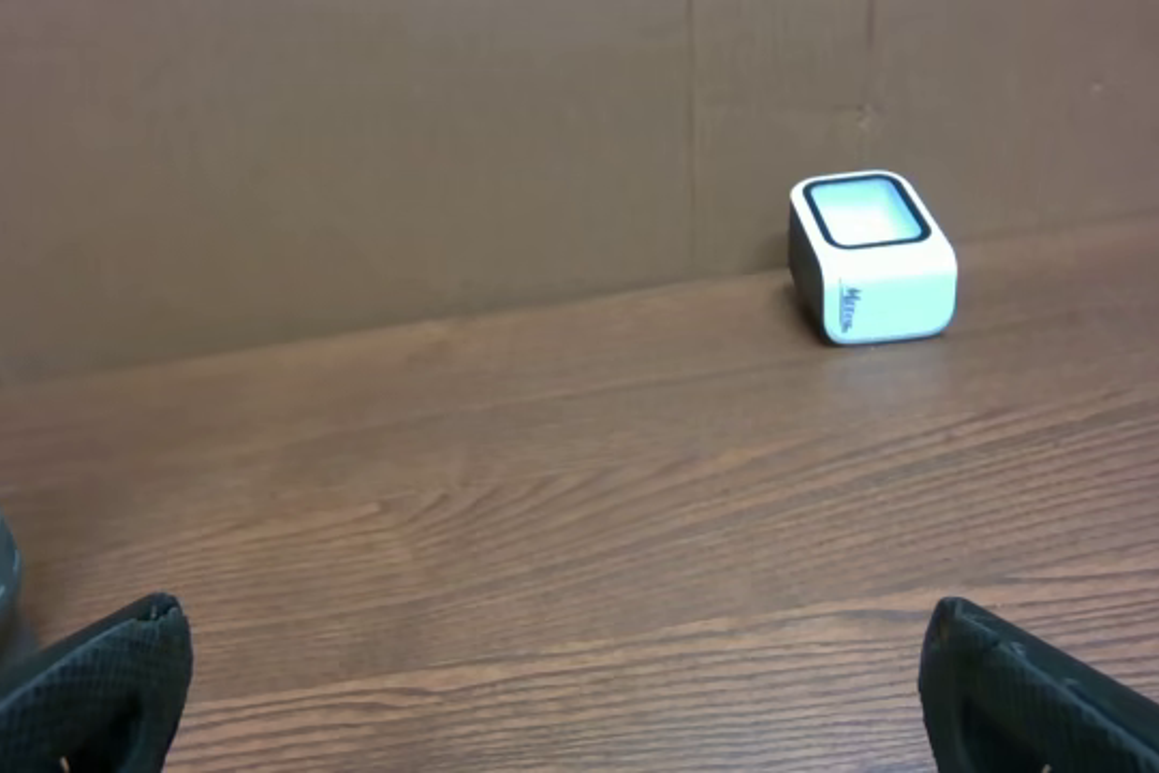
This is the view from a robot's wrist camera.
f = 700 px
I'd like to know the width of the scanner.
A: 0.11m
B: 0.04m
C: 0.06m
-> A
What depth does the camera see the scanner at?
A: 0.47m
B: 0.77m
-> A
